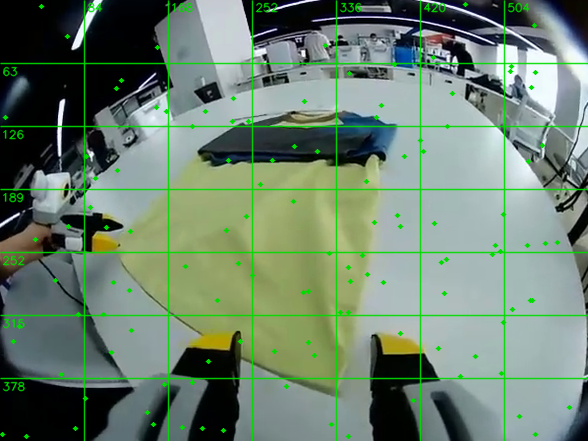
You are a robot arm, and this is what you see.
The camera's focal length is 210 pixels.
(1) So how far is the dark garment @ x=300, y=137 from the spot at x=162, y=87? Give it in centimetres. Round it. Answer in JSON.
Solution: {"value_cm": 354}
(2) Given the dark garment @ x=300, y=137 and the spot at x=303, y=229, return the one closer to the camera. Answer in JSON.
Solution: {"value": "spot at x=303, y=229"}
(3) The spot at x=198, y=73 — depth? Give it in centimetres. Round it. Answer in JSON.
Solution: {"value_cm": 210}
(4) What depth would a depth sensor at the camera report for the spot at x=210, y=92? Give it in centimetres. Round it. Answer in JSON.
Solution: {"value_cm": 214}
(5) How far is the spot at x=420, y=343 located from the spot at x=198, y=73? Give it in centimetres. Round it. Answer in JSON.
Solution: {"value_cm": 324}
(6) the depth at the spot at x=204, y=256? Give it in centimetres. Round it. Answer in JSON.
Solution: {"value_cm": 18}
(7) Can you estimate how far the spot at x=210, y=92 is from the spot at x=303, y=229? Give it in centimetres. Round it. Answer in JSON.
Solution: {"value_cm": 279}
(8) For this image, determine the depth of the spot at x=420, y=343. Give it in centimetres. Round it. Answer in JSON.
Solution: {"value_cm": 10}
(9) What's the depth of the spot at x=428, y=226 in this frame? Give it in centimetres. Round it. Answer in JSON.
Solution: {"value_cm": 16}
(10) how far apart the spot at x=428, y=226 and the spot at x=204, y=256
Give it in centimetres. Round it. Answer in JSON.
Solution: {"value_cm": 21}
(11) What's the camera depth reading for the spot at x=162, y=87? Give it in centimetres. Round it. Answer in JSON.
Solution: {"value_cm": 230}
